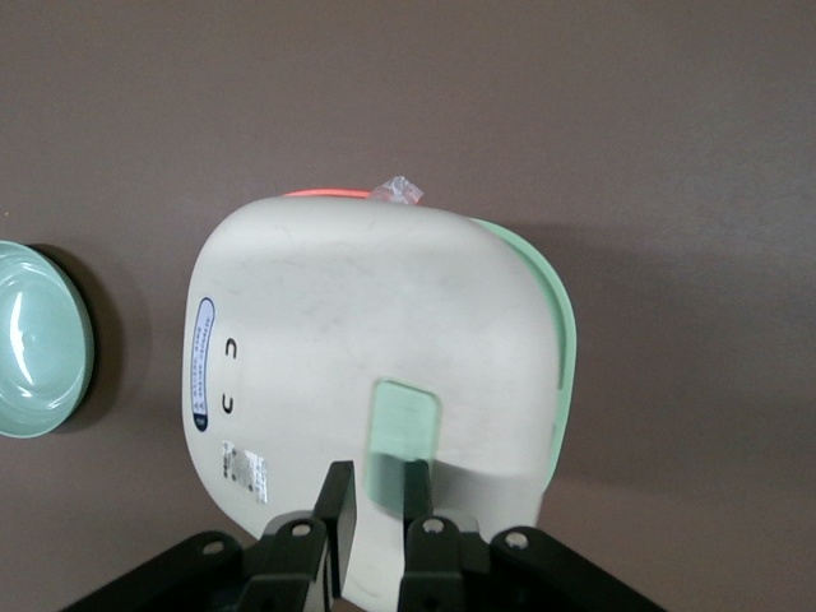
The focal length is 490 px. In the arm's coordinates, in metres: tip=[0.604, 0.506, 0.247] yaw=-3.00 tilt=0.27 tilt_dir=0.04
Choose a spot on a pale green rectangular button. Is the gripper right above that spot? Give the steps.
Pale green rectangular button: pixel (404, 440)
Going straight down, the gripper lands at: (391, 465)
Gap right in the image ~ 0.004 m
Gap up in the image ~ 0.009 m
Image right, in the arm's axes = (cos(yaw), sin(yaw)) = (cos(-3.00), sin(-3.00)) = (-0.990, -0.141)
Image up, in the arm's axes = (-sin(yaw), cos(yaw)) = (0.141, -0.990)
Move = gap right * image right + gap up * image up = 0.004 * (-0.990, -0.141) + 0.009 * (0.141, -0.990) = (-0.003, -0.009) m
Target = tip + move = (0.604, 0.506) + (-0.003, -0.009) = (0.601, 0.497) m
Distance to move = sqrt((-0.003)**2 + (-0.009)**2) = 0.009 m
Lined up (within 0.02 m)? 0.009 < 0.02, so yes
